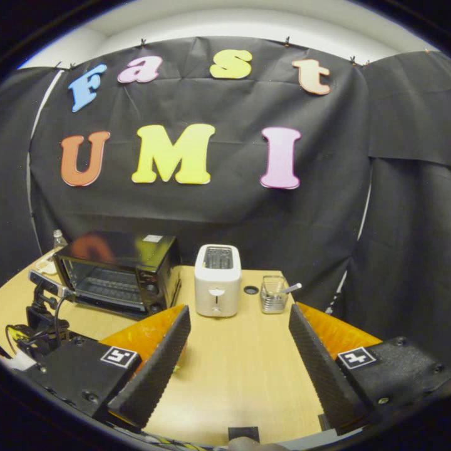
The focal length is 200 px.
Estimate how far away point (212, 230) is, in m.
0.854
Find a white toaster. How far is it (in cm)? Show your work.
Pixel: (217, 268)
Edge pixels: (195, 280), (240, 280)
Size in pixels = 240 - 195 = 45 px
Actual size ≈ 11.2 cm
Depth = focal length × actual size / size in pixels = 200 × 11.2 / 45 = 49.8 cm
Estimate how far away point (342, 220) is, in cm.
84.2
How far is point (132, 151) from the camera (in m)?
0.747
